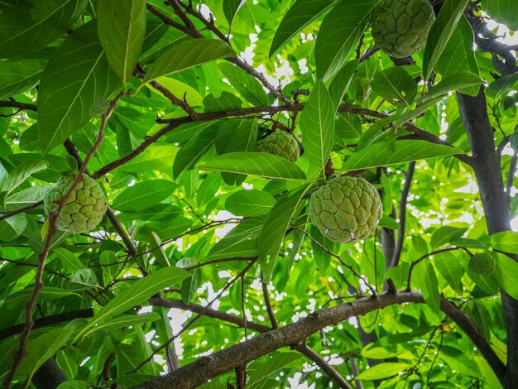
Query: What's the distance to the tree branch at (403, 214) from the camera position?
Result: about 124.3 cm
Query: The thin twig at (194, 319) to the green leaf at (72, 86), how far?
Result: about 27.1 cm
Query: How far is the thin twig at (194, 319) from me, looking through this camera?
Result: about 73.3 cm
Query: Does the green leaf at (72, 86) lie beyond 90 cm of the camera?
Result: no
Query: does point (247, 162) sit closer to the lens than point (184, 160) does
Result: yes
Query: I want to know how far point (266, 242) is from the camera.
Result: about 66.4 cm
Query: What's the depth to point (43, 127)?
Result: about 60.4 cm
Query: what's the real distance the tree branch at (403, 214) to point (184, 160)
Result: about 53.1 cm
